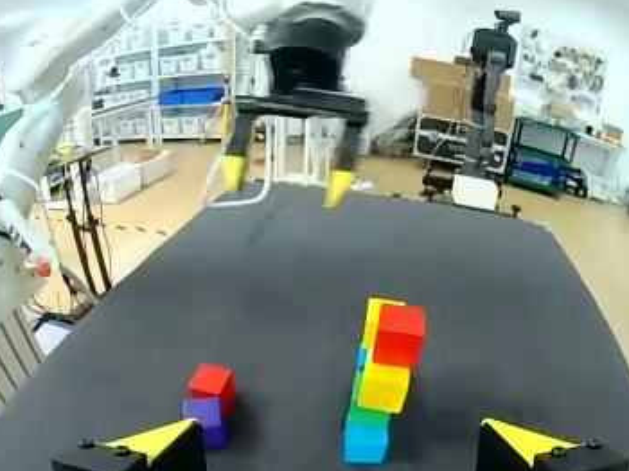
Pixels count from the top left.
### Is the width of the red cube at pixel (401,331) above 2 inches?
no

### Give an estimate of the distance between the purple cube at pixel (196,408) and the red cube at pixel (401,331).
around 6.7 inches

